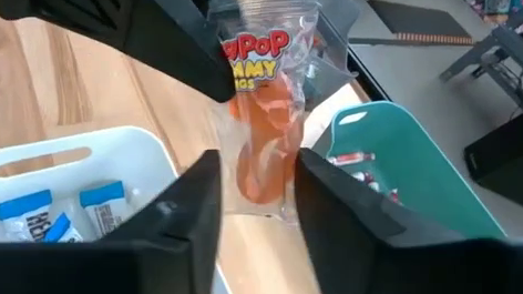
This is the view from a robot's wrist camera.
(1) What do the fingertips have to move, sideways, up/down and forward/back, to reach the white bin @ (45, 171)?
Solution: Left 5.1in, down 2.5in, forward 4.1in.
